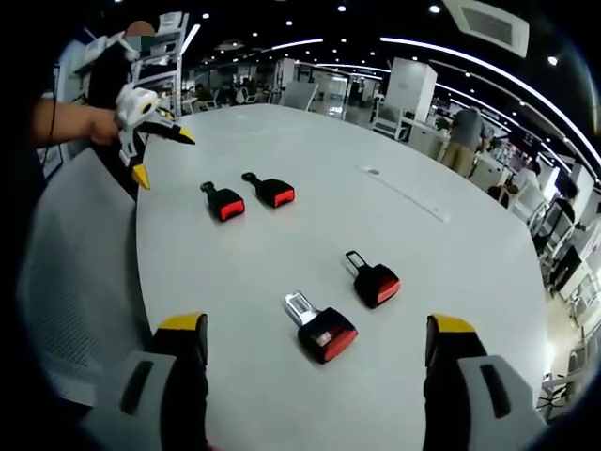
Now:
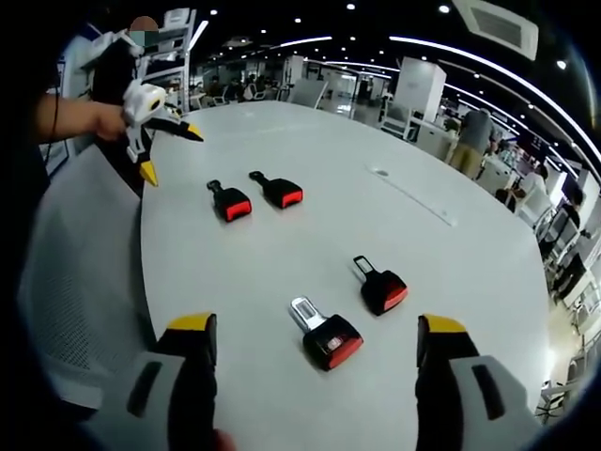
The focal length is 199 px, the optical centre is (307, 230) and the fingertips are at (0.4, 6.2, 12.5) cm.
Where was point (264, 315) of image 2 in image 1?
[258, 311]
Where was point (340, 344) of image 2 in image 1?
[334, 336]
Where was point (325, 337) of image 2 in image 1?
[319, 330]
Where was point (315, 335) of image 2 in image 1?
[310, 329]
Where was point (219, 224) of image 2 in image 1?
[213, 223]
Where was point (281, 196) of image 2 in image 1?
[273, 196]
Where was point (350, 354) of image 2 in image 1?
[345, 347]
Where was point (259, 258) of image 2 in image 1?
[253, 256]
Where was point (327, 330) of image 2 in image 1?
[321, 323]
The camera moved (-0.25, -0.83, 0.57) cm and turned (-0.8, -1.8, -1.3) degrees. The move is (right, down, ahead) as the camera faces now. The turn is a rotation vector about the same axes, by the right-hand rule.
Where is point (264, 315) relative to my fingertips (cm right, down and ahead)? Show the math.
In image 1: (258, 311)
Lens distortion: small
Corrected for the turn = (258, 311) rotated by (0.8, 1.8, 1.3) degrees = (263, 306)
Shift in y = 306 - 315 = -9 px, too small to triangulate
Depth by eye ≈ 21.2 cm
Right of the camera ≈ -5.0 cm
Down from the camera ≈ 9.8 cm
Offset = (right, down, depth) - fingertips = (-5.0, 9.8, 21.2) - (0.4, 6.2, 12.5) = (-5.4, 3.6, 8.7) cm
Is that point where the fingertips would close? no
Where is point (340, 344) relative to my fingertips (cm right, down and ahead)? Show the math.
In image 1: (334, 336)
Lens distortion: too large to triangulate
Depth by eye ≈ 17.1 cm
Right of the camera ≈ 3.3 cm
Down from the camera ≈ 11.2 cm
Offset = (right, down, depth) - fingertips = (3.3, 11.2, 17.1) - (0.4, 6.2, 12.5) = (2.9, 5.0, 4.6) cm
Is that point where the fingertips would close? no
